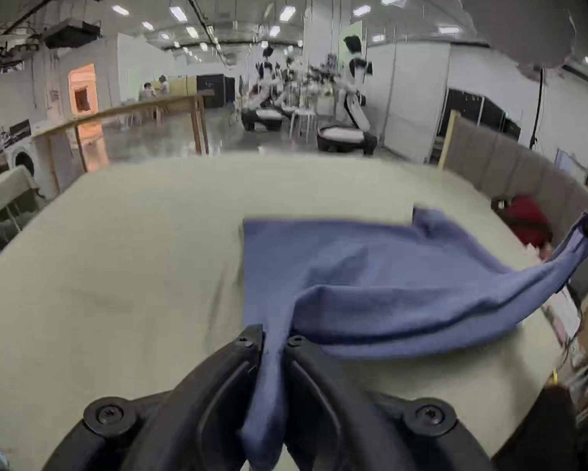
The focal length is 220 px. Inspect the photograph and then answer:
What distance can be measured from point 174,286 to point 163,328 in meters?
0.080

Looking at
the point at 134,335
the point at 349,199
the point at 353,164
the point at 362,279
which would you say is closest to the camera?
the point at 134,335

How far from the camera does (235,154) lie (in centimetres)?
90.2

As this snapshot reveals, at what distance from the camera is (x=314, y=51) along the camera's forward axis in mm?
4154

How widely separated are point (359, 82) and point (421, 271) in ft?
7.692

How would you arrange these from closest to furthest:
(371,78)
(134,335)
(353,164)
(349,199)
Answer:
1. (134,335)
2. (349,199)
3. (353,164)
4. (371,78)

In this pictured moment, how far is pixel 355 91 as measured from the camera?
1.962 m

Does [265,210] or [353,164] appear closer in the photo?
[265,210]

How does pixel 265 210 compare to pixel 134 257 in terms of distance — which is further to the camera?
pixel 265 210

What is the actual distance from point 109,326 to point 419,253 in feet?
1.865

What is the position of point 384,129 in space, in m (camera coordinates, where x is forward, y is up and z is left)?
(3.016, 1.641, -1.464)

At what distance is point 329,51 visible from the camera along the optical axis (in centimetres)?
415.8

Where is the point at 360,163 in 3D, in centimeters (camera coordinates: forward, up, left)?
(95.3, 33.0, -31.1)

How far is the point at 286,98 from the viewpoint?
416.5 cm

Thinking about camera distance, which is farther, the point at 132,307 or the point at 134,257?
the point at 134,257

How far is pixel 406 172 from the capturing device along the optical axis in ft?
3.108

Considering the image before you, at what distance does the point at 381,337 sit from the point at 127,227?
54.8 centimetres

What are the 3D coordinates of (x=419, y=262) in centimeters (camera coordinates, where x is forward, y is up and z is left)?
(38.6, -5.2, -24.8)

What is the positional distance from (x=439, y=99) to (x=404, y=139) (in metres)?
0.817

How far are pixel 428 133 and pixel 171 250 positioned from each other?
9.952ft

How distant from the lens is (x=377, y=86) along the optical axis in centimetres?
288.8

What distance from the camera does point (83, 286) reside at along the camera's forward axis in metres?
0.264

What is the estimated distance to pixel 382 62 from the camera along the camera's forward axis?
2.603m
